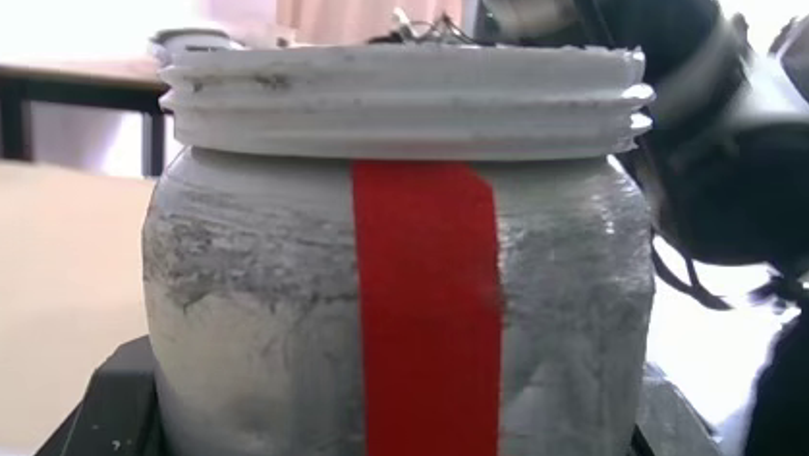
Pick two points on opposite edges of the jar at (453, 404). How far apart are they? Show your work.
Real span: about 4.2 cm
Opposite edges: (161, 404), (640, 404)
Apparent span = 640 - 161 = 479 px
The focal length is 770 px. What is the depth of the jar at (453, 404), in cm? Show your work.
Distance from the camera = focal length * real span / apparent span = 770 * 4.2 / 479 = 6.8 cm
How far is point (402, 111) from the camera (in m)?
0.059
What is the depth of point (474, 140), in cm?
6.0
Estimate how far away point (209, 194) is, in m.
0.063
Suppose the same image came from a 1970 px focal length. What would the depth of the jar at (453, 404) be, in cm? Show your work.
Distance from the camera = focal length * real span / apparent span = 1970 * 4.2 / 479 = 17.3 cm
